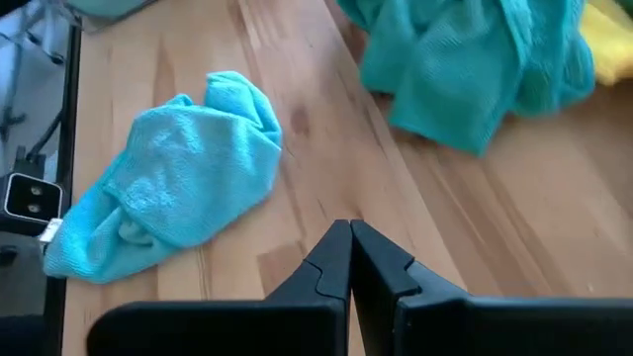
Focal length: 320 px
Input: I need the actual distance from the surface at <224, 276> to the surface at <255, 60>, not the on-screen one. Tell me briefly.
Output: Straight line: 21.3 cm.
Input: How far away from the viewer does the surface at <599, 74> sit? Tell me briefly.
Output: Close to 18.7 cm.
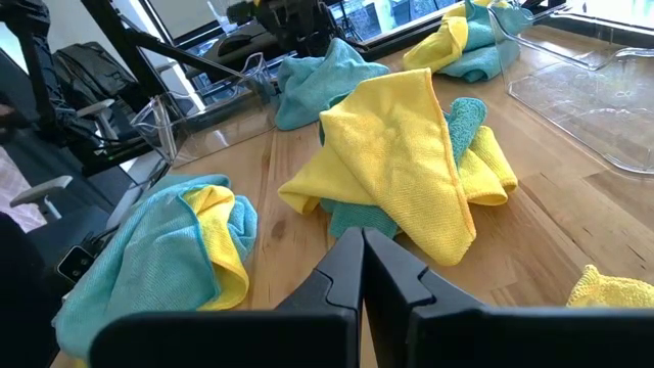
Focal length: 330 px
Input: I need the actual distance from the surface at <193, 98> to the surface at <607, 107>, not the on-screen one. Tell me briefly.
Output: Straight line: 67.0 cm.
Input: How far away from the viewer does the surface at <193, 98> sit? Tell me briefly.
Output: Close to 67.7 cm.
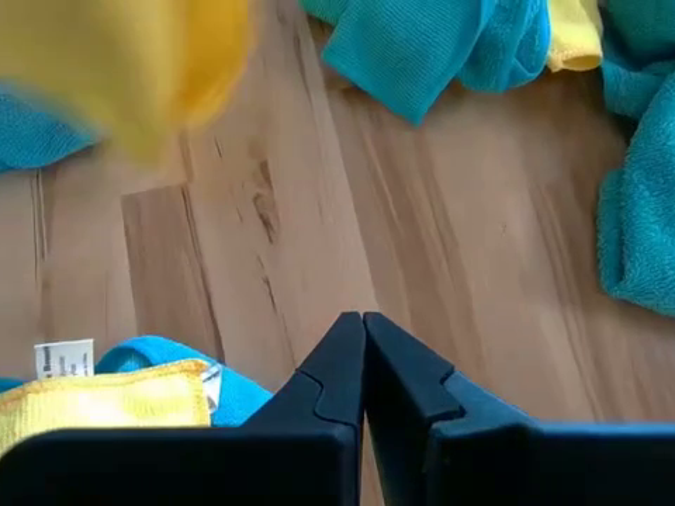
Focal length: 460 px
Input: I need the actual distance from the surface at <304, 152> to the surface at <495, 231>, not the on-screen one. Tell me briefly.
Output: Straight line: 12.2 cm.
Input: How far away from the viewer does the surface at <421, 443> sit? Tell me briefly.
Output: Close to 6.3 cm.
